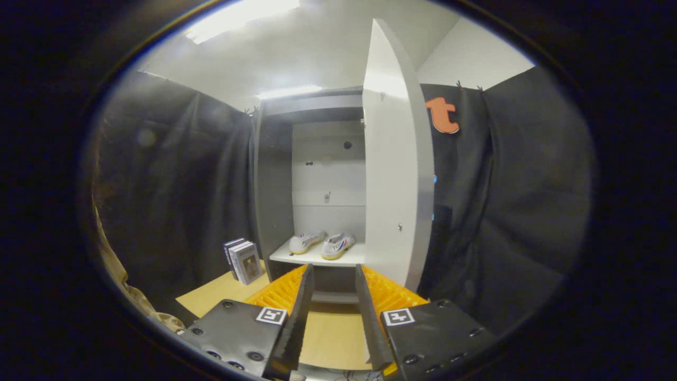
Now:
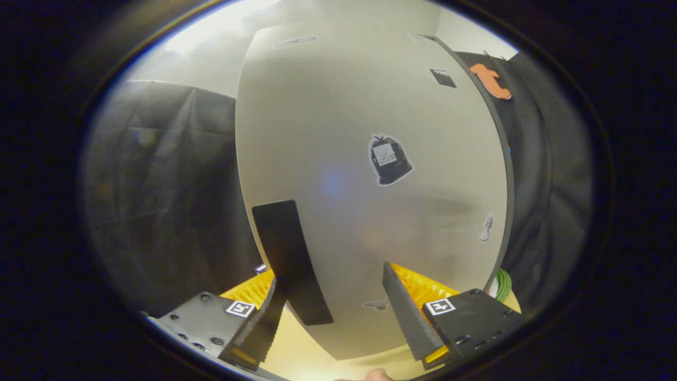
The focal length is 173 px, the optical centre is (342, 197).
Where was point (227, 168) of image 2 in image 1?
[210, 166]
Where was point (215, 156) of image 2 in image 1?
[205, 155]
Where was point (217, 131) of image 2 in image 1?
[211, 133]
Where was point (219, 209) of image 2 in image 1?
[200, 198]
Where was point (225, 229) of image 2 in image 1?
[202, 213]
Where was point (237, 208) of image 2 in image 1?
[213, 199]
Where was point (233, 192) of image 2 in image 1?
[212, 186]
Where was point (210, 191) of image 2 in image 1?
[196, 183]
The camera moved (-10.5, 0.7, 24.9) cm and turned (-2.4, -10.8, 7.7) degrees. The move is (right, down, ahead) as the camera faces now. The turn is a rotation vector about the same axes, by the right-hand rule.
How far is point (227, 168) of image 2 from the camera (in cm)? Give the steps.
Match in image 1: (210, 166)
Lens distortion: too large to triangulate
Depth: about 64.7 cm
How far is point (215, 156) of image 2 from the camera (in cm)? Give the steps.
Match in image 1: (205, 155)
Lens distortion: too large to triangulate
Depth: about 59.7 cm
